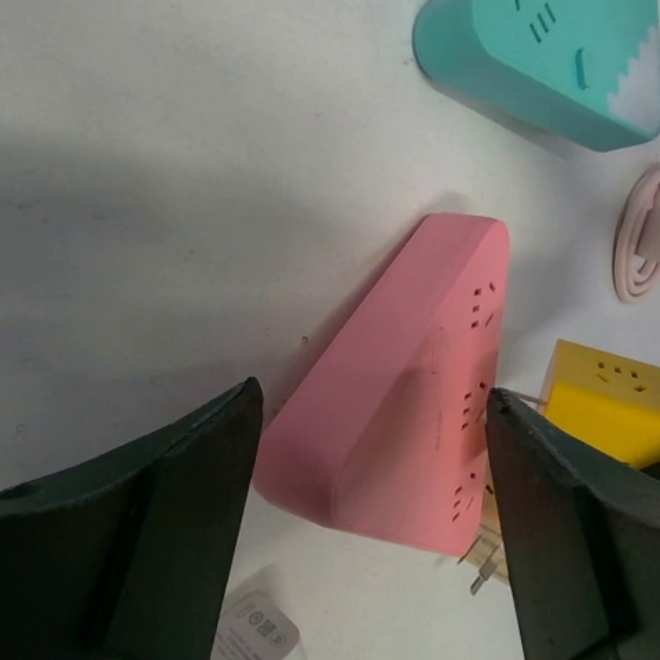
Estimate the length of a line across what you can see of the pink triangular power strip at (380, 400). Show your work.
True size ~ 10.4 cm
Endpoints: (361, 534), (402, 248)
Size in the image = sqrt((402 - 361)**2 + (534 - 248)**2) = 289 px
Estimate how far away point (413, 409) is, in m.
0.18
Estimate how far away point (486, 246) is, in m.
0.20
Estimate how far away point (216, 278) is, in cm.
16.2
